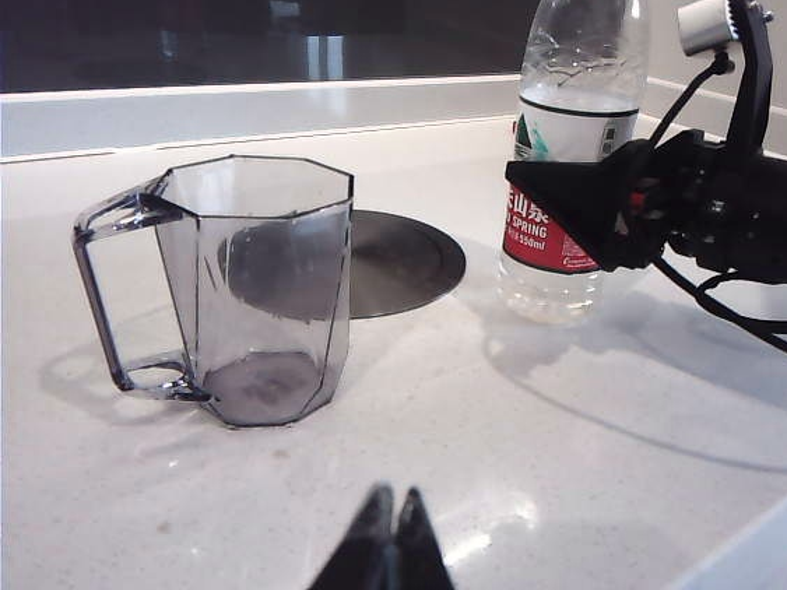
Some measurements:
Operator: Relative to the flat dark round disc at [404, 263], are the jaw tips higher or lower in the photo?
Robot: lower
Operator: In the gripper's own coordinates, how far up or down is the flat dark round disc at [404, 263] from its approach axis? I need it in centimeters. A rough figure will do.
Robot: 14 down
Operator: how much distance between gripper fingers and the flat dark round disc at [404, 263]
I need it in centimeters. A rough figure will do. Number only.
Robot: 35
